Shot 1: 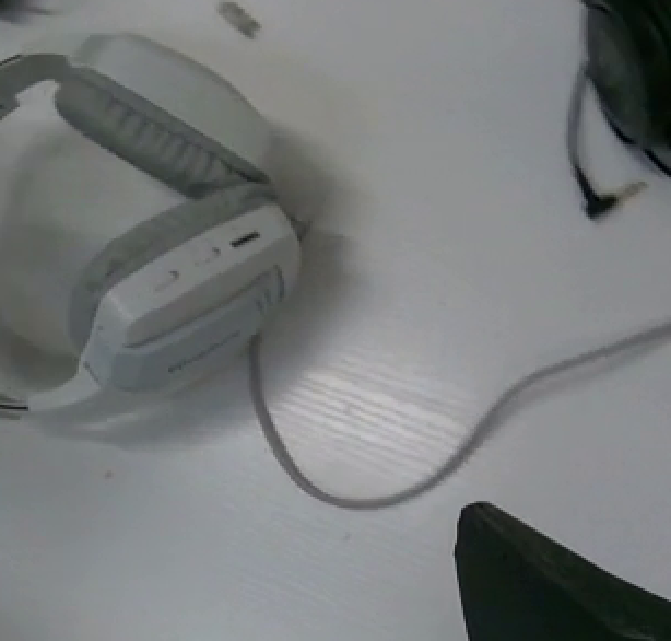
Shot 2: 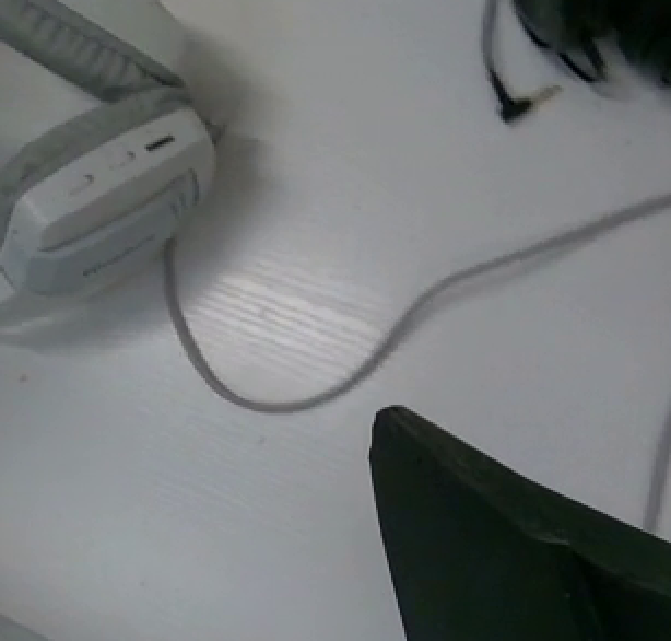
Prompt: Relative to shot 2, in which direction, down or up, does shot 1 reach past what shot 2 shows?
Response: Up.

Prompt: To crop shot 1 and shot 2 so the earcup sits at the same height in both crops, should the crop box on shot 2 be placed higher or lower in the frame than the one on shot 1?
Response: Higher.

